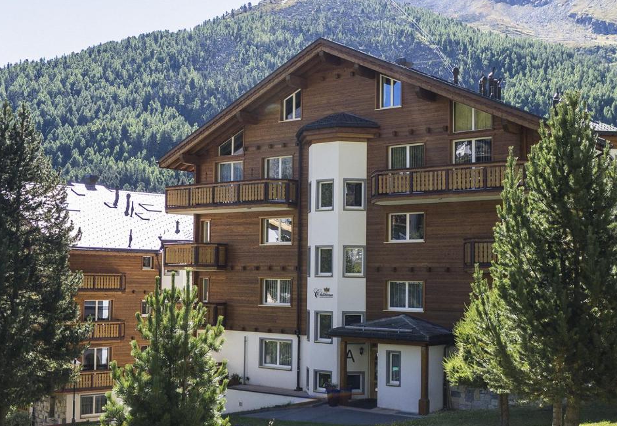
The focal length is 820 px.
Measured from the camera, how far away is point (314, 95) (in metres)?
34.3

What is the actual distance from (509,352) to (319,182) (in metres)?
16.9

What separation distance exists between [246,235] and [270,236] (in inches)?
45.9

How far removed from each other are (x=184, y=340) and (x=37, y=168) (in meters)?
17.0

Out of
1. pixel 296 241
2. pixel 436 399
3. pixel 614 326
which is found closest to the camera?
pixel 614 326

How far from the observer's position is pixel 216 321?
3599 centimetres

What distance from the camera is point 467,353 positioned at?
23.0 metres

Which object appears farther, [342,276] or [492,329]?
[342,276]

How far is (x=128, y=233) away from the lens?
1799 inches

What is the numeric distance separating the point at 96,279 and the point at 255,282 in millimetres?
10465

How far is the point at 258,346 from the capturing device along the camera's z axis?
3450 cm

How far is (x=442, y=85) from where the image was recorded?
98.1ft

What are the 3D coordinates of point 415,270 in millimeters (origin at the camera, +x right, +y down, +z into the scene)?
(4007, 2170, 30784)

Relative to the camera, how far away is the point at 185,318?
50.1 ft

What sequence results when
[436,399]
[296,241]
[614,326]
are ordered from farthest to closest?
[296,241], [436,399], [614,326]

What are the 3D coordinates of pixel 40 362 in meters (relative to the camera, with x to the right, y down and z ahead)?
(-9.56, 5.31, 29.06)

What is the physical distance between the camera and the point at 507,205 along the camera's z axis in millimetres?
16366

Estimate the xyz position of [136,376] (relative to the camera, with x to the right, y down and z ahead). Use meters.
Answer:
(-3.15, 3.00, 14.99)

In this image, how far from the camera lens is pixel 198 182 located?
3753 cm

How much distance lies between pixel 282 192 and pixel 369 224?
391 cm

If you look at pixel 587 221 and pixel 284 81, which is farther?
pixel 284 81

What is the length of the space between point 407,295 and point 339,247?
3228mm

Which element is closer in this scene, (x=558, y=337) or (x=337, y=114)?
(x=558, y=337)
